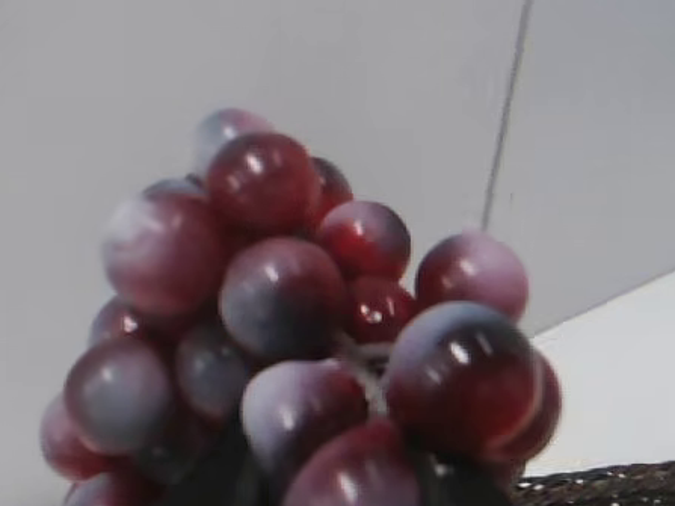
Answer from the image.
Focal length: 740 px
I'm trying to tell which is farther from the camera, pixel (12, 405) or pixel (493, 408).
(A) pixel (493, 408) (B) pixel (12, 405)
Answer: (B)
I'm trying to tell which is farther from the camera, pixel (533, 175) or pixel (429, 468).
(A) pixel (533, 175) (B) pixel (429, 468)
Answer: (A)
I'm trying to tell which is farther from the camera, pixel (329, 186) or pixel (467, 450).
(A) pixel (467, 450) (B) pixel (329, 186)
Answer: (B)
